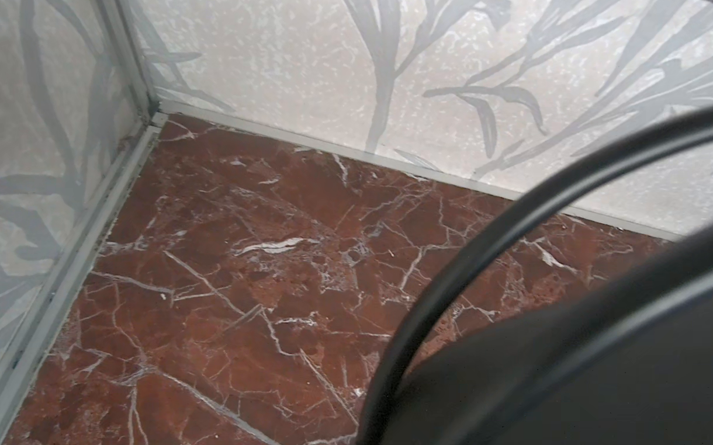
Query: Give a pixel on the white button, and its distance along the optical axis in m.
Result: I can't find the white button in this picture.
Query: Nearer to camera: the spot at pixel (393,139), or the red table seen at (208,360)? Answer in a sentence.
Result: That's the red table seen at (208,360).
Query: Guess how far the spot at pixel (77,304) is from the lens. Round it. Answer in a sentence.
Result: That's 0.50 m.
